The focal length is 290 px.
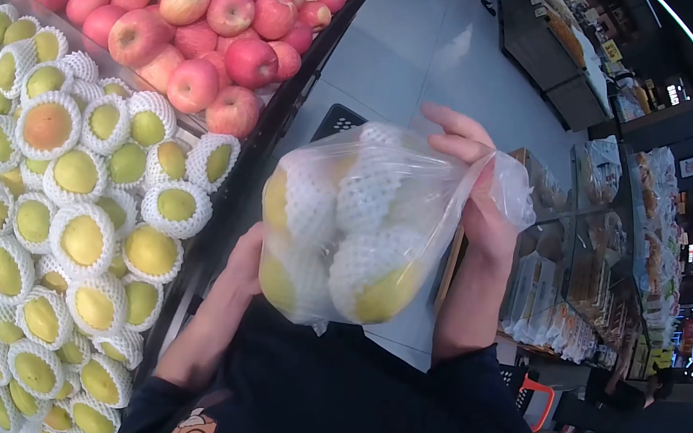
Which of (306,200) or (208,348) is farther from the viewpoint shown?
(208,348)

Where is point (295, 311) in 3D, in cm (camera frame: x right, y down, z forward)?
(-4.7, 8.8, 26.1)

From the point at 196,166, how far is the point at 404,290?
32.4 cm

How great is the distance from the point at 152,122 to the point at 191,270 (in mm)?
257

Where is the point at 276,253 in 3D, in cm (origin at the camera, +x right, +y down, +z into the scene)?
(-6.0, 3.2, 24.8)

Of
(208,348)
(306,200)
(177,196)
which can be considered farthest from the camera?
(177,196)

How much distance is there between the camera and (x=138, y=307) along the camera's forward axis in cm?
31.2

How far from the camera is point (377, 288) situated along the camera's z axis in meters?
0.212

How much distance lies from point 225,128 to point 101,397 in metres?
0.462

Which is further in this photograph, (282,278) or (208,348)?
(208,348)

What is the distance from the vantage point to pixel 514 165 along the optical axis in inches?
6.89

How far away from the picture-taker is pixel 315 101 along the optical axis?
5.098 feet

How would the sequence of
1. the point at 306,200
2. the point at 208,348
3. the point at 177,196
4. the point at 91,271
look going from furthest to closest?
the point at 177,196 → the point at 208,348 → the point at 91,271 → the point at 306,200

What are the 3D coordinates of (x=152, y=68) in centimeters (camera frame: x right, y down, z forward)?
(-28.1, -22.6, 32.4)

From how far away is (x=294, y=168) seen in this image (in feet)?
0.765

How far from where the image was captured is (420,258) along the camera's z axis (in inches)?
8.41

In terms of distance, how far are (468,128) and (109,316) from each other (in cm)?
44.3

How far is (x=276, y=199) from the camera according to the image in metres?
0.238

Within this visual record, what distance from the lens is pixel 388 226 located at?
216mm

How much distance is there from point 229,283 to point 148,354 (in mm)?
205

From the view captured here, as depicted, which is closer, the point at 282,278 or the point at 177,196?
the point at 282,278

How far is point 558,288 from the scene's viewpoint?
3.562 ft

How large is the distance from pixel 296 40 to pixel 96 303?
21.59 inches
